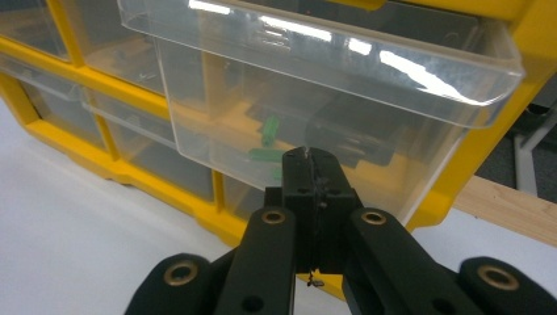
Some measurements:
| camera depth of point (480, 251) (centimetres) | 26.0 |
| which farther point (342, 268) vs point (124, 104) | point (124, 104) |
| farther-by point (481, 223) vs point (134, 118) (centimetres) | 8.2 |
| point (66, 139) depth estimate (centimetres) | 29.0 |
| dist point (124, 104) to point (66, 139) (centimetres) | 13.8 |
